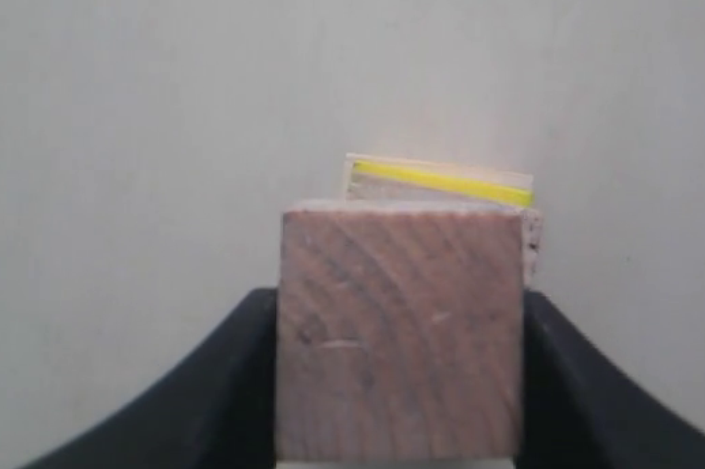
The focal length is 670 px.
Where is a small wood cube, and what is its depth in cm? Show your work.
Position in the image: (400, 292)
Opposite edges: (278, 330), (520, 332)
Apparent span = sqrt((520 - 278)**2 + (332 - 330)**2) = 242 px
Physical span ~ 3.8 cm
Distance from the camera = focal length * physical span / apparent span = 670 * 3.8 / 242 = 10.5 cm
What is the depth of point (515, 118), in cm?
36.2
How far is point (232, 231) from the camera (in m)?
0.364
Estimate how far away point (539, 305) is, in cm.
11.2
